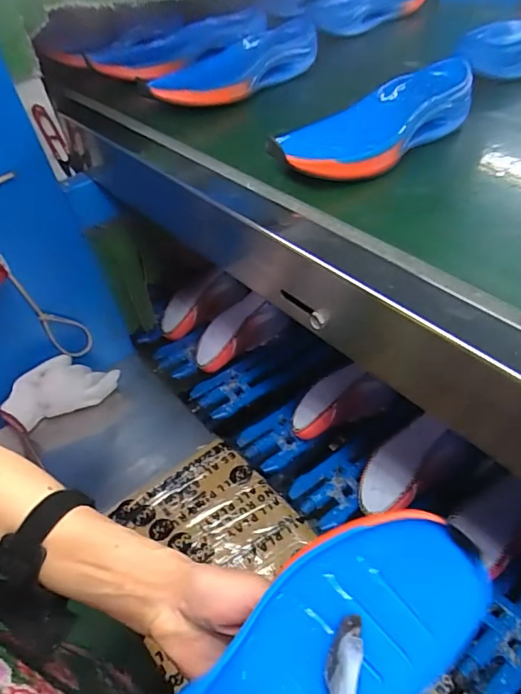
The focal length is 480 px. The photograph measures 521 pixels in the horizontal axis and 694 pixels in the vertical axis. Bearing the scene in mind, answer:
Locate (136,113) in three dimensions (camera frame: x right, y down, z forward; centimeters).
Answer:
(-15.7, -29.3, 68.9)

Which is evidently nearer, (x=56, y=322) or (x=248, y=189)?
(x=248, y=189)

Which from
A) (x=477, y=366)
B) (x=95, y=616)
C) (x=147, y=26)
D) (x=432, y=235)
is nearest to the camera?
(x=477, y=366)

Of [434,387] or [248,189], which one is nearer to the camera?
[434,387]

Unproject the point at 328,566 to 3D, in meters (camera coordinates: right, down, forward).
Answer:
(0.040, 0.129, 0.262)

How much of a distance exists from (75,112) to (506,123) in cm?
53.9

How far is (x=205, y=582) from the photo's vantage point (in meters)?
0.293

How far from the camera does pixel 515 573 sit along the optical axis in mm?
537

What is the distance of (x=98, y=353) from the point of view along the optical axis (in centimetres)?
89.0

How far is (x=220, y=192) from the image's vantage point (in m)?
0.489

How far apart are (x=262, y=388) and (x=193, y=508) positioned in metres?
0.277

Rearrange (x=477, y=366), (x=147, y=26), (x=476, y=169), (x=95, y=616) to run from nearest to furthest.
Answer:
1. (x=477, y=366)
2. (x=476, y=169)
3. (x=95, y=616)
4. (x=147, y=26)

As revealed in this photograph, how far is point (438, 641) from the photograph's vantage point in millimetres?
233

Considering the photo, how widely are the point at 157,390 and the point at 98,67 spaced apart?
1.578ft

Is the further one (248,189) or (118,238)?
(118,238)

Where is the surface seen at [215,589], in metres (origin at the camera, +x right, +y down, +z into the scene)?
(-0.028, 0.156, 0.287)

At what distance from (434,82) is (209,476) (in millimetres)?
545

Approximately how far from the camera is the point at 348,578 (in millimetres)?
258

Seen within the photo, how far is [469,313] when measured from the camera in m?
0.314

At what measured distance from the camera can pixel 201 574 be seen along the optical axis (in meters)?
0.301

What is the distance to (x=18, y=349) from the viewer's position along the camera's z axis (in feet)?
2.561

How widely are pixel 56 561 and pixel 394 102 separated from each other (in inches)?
20.96

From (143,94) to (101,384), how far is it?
41.7 centimetres
